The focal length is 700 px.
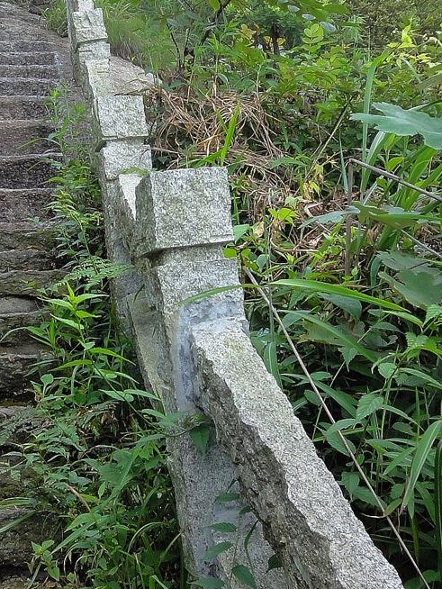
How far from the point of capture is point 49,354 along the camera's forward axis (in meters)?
2.90

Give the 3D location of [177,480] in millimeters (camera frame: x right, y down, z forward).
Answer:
(-122, 481, 1875)

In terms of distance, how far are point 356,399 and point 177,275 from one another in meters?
0.57

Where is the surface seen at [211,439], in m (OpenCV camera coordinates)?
(-0.03, 0.35, 1.78)

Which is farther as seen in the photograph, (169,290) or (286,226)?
(286,226)

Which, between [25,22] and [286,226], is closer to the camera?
[286,226]

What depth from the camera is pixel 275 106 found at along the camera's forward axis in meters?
3.10

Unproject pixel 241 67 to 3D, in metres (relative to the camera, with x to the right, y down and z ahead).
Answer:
(0.09, -1.06, 3.29)

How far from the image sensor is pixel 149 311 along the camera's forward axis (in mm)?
2343

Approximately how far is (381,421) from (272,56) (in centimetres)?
235

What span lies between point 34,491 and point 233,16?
247cm

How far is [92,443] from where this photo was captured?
2.49 metres

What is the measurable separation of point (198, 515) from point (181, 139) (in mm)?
1936

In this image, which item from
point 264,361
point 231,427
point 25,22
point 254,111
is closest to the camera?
point 231,427

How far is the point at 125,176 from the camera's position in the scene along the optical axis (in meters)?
2.82

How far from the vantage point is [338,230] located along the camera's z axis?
88.2 inches

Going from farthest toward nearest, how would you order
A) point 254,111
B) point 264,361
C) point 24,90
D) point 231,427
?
1. point 24,90
2. point 254,111
3. point 264,361
4. point 231,427

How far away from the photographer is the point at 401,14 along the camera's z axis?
4490 mm

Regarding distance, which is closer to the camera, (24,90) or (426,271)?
(426,271)

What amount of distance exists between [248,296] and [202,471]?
642 millimetres

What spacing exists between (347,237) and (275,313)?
368 mm

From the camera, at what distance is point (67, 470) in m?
2.31

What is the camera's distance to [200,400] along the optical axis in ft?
5.86
